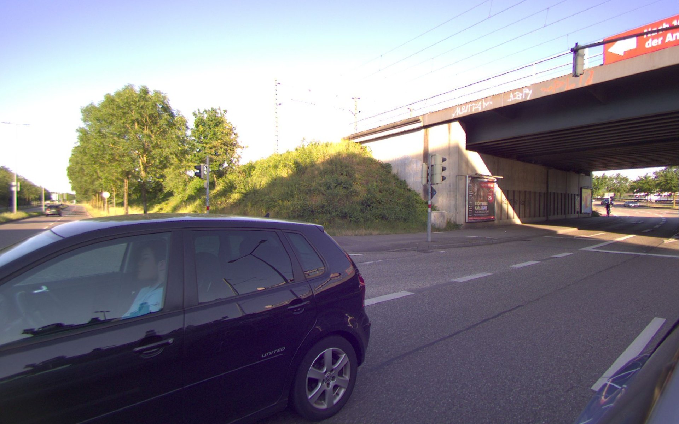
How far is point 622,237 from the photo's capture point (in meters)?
16.7

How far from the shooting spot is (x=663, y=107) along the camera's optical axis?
558 inches

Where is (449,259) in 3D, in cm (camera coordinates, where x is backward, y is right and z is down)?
(-1019, 332, 145)

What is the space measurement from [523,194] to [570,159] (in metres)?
8.68

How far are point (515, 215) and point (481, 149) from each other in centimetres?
527

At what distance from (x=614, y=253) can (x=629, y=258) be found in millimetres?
1300

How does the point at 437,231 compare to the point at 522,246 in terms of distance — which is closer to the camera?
the point at 522,246

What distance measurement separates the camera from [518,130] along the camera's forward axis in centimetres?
1927

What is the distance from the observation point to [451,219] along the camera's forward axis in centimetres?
2051

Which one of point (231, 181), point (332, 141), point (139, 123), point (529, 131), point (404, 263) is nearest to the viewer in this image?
point (404, 263)

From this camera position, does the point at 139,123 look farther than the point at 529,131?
Yes

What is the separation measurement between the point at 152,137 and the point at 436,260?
68.5 ft

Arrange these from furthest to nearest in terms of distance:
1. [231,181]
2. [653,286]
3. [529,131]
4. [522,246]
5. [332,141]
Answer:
[231,181], [332,141], [529,131], [522,246], [653,286]

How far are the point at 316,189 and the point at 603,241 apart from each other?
14193 millimetres

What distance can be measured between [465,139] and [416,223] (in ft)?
20.2

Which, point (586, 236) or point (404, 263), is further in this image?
point (586, 236)

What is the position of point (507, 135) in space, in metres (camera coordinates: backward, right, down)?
(-20.10, 9.90, -3.97)

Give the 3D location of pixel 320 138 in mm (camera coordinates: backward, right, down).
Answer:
(-30110, -1213, -5743)

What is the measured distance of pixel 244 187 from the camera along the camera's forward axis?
2851 cm

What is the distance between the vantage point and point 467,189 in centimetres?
2085

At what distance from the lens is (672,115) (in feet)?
50.4

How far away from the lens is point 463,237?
1556 centimetres

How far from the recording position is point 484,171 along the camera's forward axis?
22.3 metres
